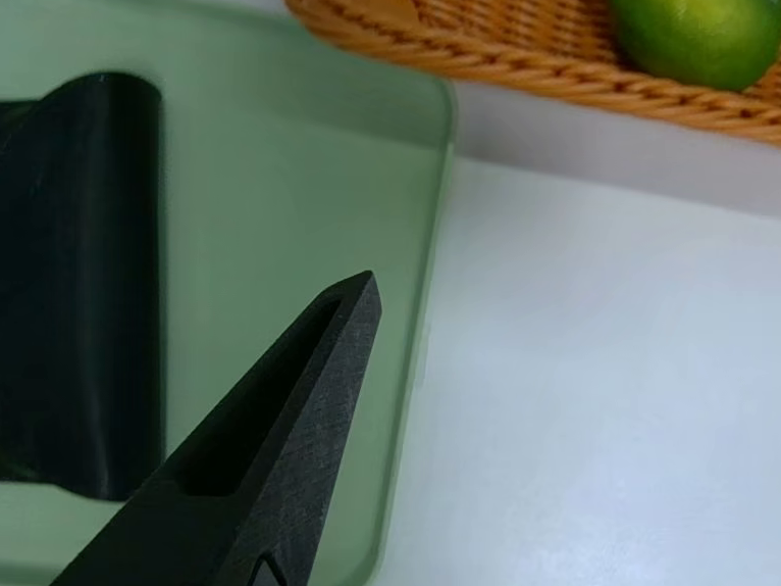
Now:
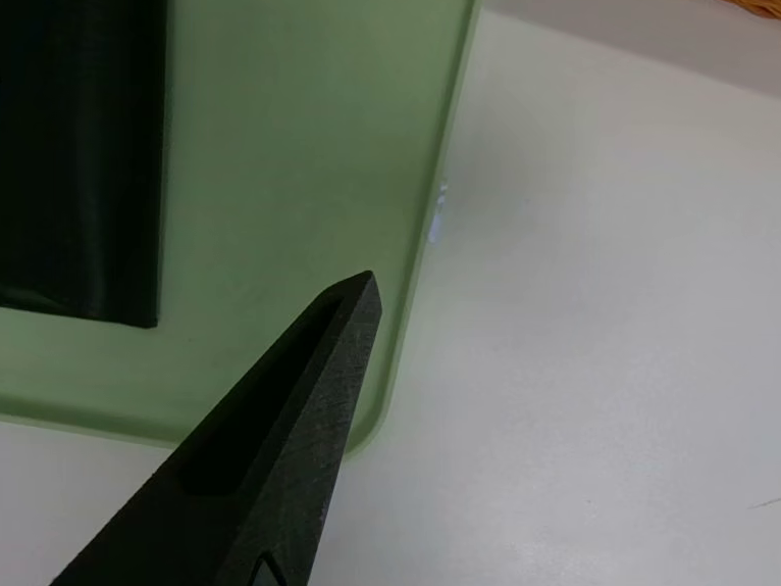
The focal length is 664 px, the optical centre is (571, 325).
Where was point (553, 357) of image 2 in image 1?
[542, 490]
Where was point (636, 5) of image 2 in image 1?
[607, 137]
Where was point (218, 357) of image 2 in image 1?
hidden
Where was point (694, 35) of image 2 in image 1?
[667, 160]
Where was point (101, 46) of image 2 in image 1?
[96, 246]
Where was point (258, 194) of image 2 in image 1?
[251, 356]
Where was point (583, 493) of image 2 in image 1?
out of view
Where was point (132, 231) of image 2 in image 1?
[132, 410]
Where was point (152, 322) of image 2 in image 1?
hidden
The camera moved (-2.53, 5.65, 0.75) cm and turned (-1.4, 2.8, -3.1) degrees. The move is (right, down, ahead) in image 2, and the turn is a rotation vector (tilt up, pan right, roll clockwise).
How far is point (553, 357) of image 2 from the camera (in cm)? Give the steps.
Match in image 1: (542, 490)
Lens distortion: small
Without the rotation = (542, 490) rotated by (1.4, -2.8, 3.1) degrees = (501, 471)
Disparity in y = 471 − 357 = 114 px
Pixels from centre = 471 − 325 = 146 px
Depth = (focal length × move down − pixels from centre × move ahead) / disparity = (664 × 5.65 − 146 × 0.75) / 114 = (3751.6 − 109.5) / 114 = 3642.1 / 114 = 31.9 cm
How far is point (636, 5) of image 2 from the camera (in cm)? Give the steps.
Match in image 1: (607, 137)
Lens distortion: small
Without the rotation = (607, 137) rotated by (1.4, -2.8, 3.1) degrees = (585, 121)
Disparity in y = 121 − 5 = 116 px
Pixels from centre = 121 − 325 = -204 px
Depth = (focal length × move down − pixels from centre × move ahead) / disparity = (664 × 5.65 − (-204) × 0.75) / 116 = (3751.6 − (-153)) / 116 = 3904.6 / 116 = 33.7 cm
